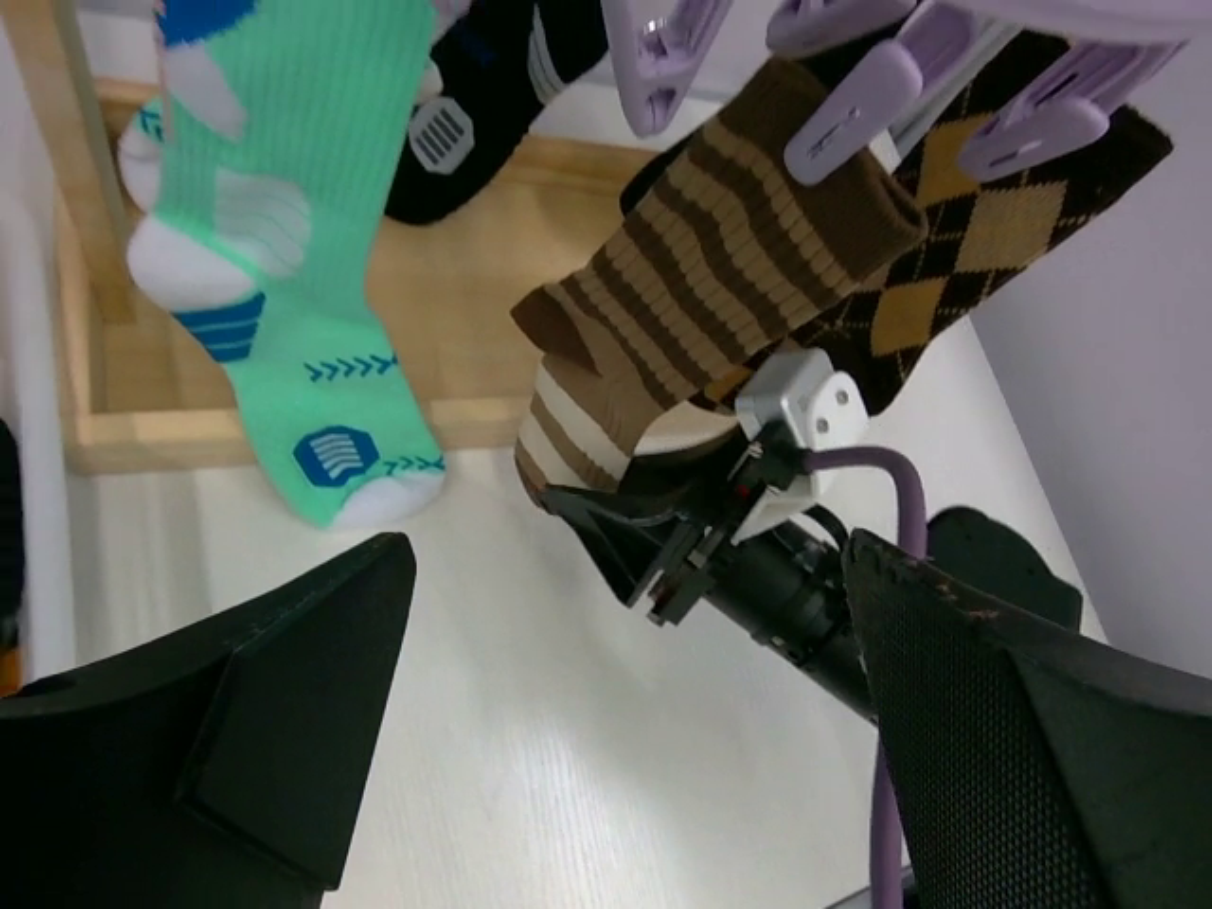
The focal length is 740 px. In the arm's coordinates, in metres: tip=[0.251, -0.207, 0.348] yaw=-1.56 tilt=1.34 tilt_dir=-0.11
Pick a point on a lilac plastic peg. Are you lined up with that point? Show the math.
Lilac plastic peg: pixel (658, 55)
Spot straight below the gripper: (378, 713)
Offset right in the image ≈ -0.002 m
Offset up in the image ≈ 0.117 m
Image right, in the arm's axes = (cos(yaw), sin(yaw)) = (cos(-1.56), sin(-1.56)) = (0.011, -1.000)
Image up, in the arm's axes = (-sin(yaw), cos(yaw)) = (1.000, 0.011)
Move = offset right * image right + offset up * image up = -0.002 * (0.011, -1.000) + 0.117 * (1.000, 0.011) = (0.117, 0.003) m
Target = tip + move = (0.251, -0.207) + (0.117, 0.003) = (0.368, -0.204) m
Distance to move = sqrt(0.117^2 + 0.003^2) = 0.117 m
Lined up (within 0.02 m)? 0.117 >= 0.02, so no
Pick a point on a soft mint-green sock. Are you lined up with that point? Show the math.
Soft mint-green sock: pixel (292, 93)
Spot straight below the gripper: (378, 713)
Offset right in the image ≈ -0.090 m
Offset up in the image ≈ 0.177 m
Image right, in the arm's axes = (cos(yaw), sin(yaw)) = (cos(-1.56), sin(-1.56)) = (0.011, -1.000)
Image up, in the arm's axes = (-sin(yaw), cos(yaw)) = (1.000, 0.011)
Move = offset right * image right + offset up * image up = -0.090 * (0.011, -1.000) + 0.177 * (1.000, 0.011) = (0.176, 0.092) m
Target = tip + move = (0.251, -0.207) + (0.176, 0.092) = (0.427, -0.115) m
Distance to move = sqrt(0.176^2 + 0.092^2) = 0.199 m
Lined up (within 0.02 m)? 0.199 >= 0.02, so no
